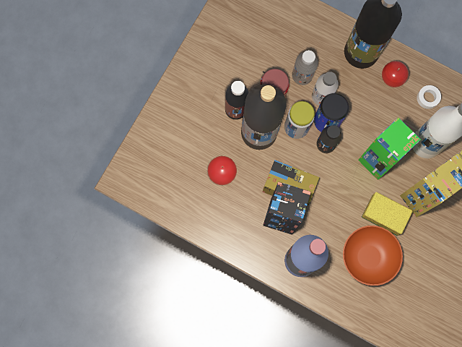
i need the depth for the spot at (146, 195)
Answer in a sentence. The z-distance from the camera to the spot at (146, 195) is 1.79m.
Under 3.1m from the camera, the bowl seen at (372, 255)? Reply YES or NO. YES
Is the gap between the camera and the box seen at (388, 148) smaller than 3.6m? Reply YES or NO. YES
How far is the spot at (328, 93) from me, looking through this camera? Answer in a sentence. The camera is separated from the spot at (328, 93) by 1.75m.
What's the depth to the jar seen at (299, 119)? Answer in a sentence. The distance from the camera to the jar seen at (299, 119) comes out to 1.71m.
depth from camera for the spot at (234, 168)
Answer in a sentence. Along the camera's viewing axis, the spot at (234, 168) is 1.76m out.
